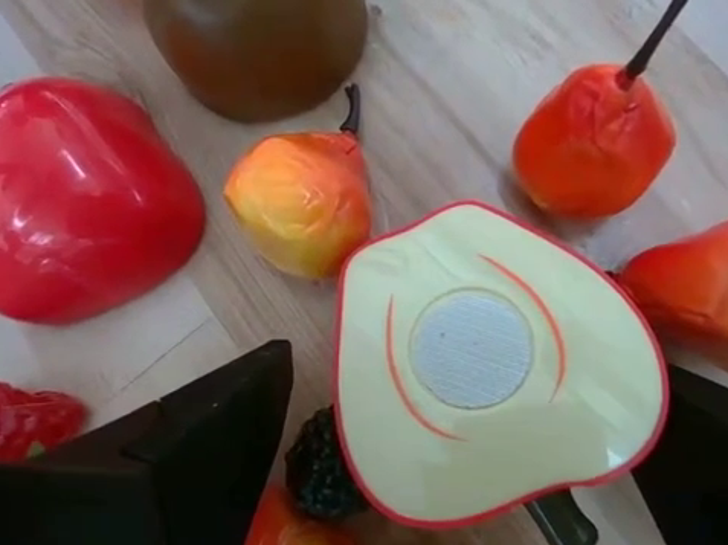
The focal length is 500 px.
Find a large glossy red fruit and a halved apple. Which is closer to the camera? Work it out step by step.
Large glossy red fruit: pixel (75, 220), depth ≈ 10.7 cm
Halved apple: pixel (502, 380), depth ≈ 7.8 cm
Depths: 7.8 < 10.7
Closer: halved apple
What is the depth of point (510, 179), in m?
0.118
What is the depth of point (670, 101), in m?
0.115
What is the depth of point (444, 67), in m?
0.123
